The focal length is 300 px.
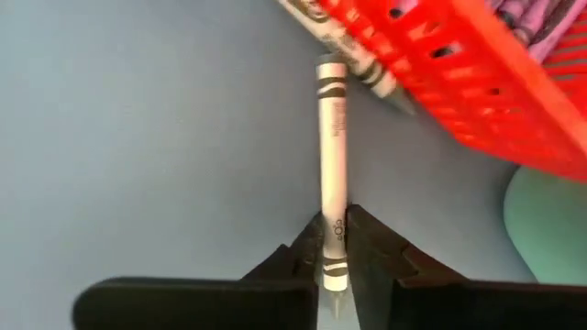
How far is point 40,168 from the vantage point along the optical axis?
0.282ft

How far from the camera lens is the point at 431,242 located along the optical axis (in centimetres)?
11.1

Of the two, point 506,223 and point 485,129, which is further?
point 506,223

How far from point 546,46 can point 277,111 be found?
0.09 metres

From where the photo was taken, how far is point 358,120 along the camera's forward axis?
0.10m

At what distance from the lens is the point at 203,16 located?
0.09 m

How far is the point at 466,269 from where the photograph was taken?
115mm

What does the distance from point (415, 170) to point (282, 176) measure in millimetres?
48

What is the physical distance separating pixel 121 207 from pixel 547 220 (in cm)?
14.8

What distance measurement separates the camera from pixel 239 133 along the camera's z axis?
95mm

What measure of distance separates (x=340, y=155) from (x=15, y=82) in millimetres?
96

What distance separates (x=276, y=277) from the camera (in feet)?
0.19

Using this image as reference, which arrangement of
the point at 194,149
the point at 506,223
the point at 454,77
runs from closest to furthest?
1. the point at 454,77
2. the point at 194,149
3. the point at 506,223

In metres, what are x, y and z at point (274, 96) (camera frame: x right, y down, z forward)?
(-0.007, -0.023, 0.096)

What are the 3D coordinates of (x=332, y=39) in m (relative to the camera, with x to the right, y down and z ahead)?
(0.011, -0.039, 0.091)

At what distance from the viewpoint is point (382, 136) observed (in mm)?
103

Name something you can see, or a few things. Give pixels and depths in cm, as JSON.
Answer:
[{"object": "blue bench", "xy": [138, 137], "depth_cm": 9.0}, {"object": "red slotted plastic tray", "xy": [440, 74], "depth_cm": 7.6}, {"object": "thin white paper-wrapped crayon", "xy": [331, 157], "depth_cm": 9.6}]

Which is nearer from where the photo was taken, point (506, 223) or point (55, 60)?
point (55, 60)
